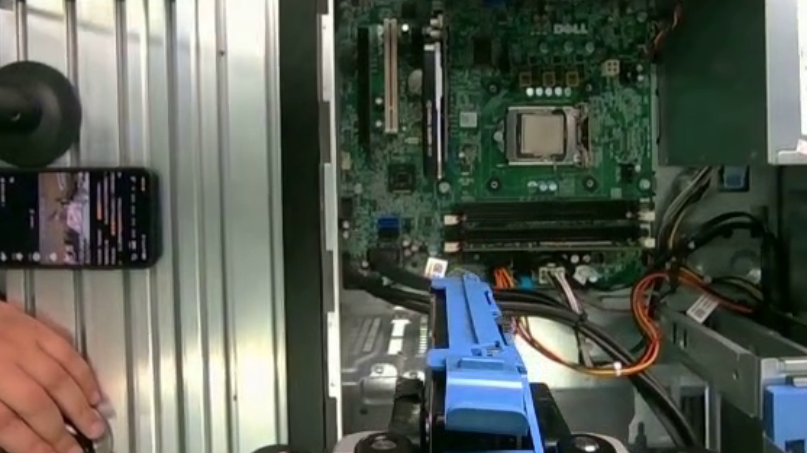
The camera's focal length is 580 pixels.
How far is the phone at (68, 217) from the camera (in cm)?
45.2
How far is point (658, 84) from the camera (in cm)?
45.3
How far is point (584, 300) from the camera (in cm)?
45.3
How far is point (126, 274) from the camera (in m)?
0.457
